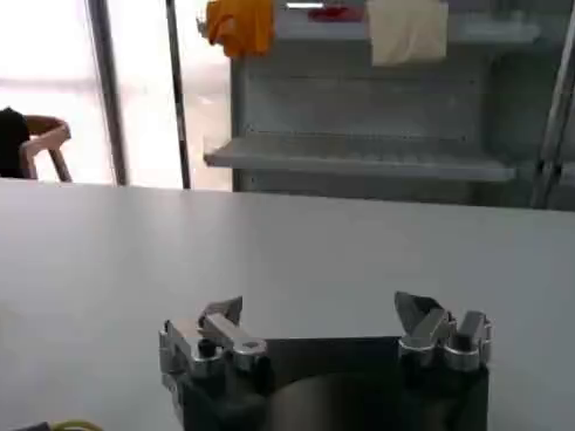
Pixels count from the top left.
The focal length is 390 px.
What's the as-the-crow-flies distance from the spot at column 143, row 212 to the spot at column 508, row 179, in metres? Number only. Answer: 0.97
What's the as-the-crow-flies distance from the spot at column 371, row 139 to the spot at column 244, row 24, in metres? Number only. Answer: 0.58
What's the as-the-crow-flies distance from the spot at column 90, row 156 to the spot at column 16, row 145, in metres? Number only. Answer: 0.31
